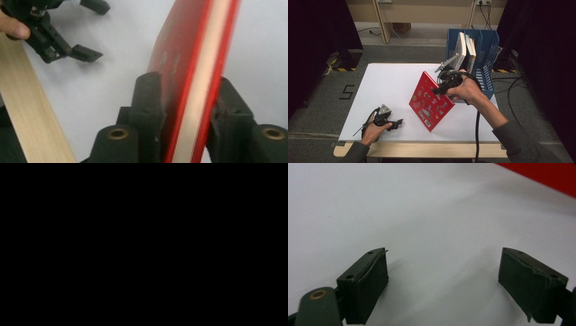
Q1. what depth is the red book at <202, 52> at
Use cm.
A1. About 7.9 centimetres

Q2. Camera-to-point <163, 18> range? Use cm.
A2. About 37.8 centimetres

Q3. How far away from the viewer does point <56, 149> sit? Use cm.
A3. About 35.6 centimetres

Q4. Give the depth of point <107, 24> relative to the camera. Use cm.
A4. About 38.7 centimetres

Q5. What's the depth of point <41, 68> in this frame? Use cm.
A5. About 37.7 centimetres

